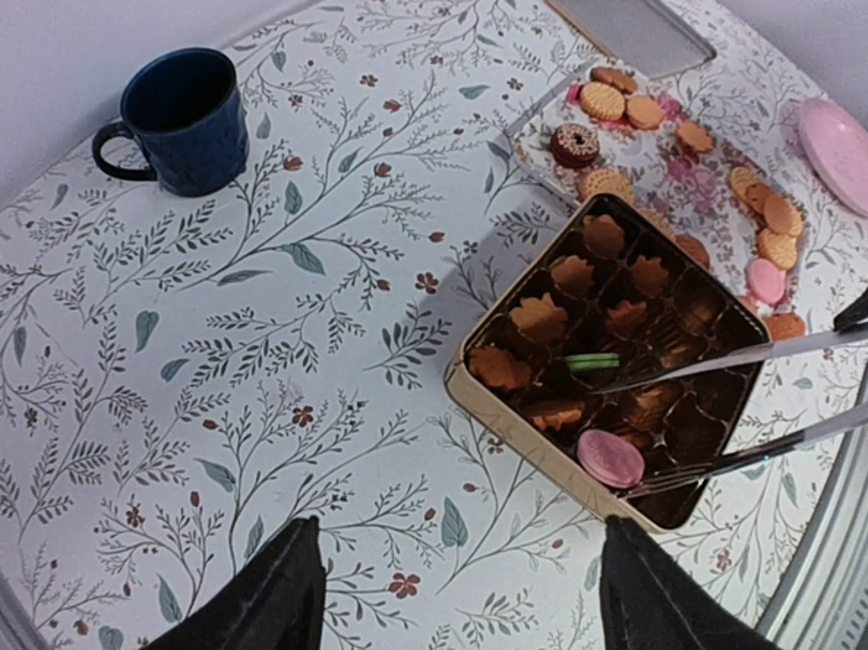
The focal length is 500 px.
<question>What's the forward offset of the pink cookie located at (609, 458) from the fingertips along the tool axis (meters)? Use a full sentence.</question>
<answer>The remaining forward travel before the fingers are even with the pink cookie located at (609, 458) is 0.142 m.</answer>
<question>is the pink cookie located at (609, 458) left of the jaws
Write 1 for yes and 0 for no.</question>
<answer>0</answer>
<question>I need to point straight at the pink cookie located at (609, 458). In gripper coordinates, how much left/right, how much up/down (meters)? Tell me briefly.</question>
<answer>Shift 0.086 m to the right and 0.118 m down.</answer>
